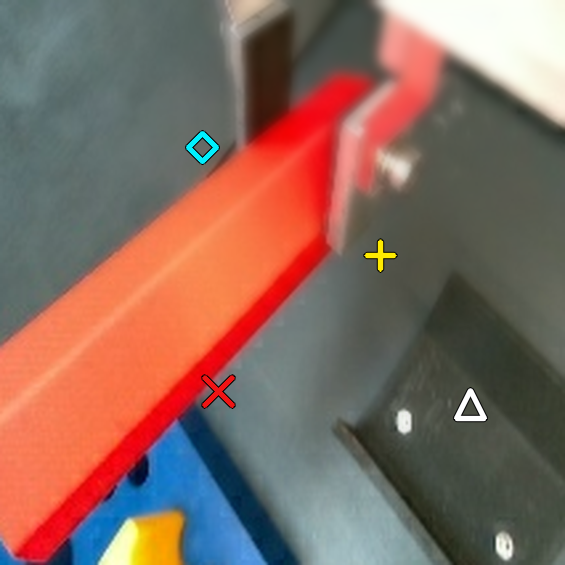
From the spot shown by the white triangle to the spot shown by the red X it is eighteen centimetres.
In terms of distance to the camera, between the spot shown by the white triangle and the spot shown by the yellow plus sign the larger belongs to the spot shown by the yellow plus sign.
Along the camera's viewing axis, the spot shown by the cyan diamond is thirty-seven centimetres out.
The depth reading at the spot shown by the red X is thirty-four centimetres.
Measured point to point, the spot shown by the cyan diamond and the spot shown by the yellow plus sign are seventeen centimetres apart.
